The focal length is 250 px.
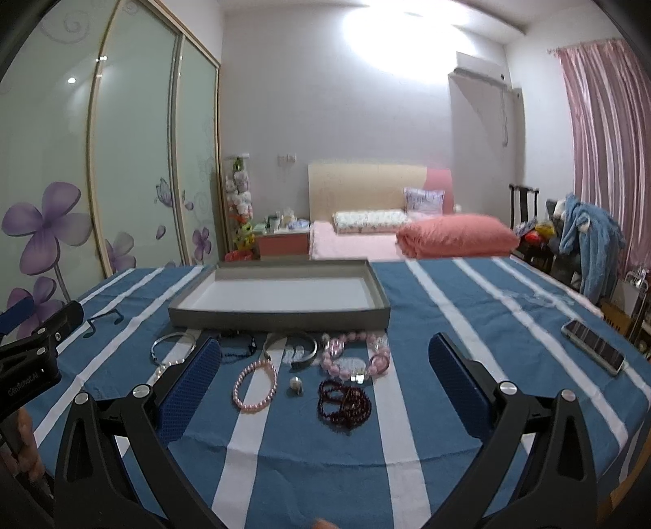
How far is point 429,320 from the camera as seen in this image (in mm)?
343

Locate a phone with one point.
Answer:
(593, 351)

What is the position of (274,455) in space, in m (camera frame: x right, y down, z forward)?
(-0.042, 0.158, 0.160)

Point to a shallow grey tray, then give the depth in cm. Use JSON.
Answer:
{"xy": [281, 316], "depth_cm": 32.0}

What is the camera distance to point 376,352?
288mm

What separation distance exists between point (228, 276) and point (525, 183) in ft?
10.981

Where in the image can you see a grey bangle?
(290, 347)

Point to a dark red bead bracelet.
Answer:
(345, 403)

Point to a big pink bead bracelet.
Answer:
(355,355)

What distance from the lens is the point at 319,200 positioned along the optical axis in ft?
7.647

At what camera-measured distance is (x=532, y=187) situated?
2133 mm

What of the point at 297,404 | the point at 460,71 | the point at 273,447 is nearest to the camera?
the point at 273,447

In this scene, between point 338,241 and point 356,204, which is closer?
point 338,241

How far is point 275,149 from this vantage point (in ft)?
7.288

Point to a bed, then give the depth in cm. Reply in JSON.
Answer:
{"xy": [407, 240], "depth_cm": 160.7}

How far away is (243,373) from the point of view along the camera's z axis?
0.252m

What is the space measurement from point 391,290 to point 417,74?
2712 mm

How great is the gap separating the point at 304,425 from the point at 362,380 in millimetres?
81

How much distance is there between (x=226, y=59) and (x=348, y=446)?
10.009ft

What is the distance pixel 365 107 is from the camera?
211.1cm

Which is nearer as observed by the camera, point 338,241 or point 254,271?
point 254,271

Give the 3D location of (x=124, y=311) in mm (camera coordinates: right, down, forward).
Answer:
(-390, 92, 366)

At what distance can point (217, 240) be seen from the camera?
2245 millimetres
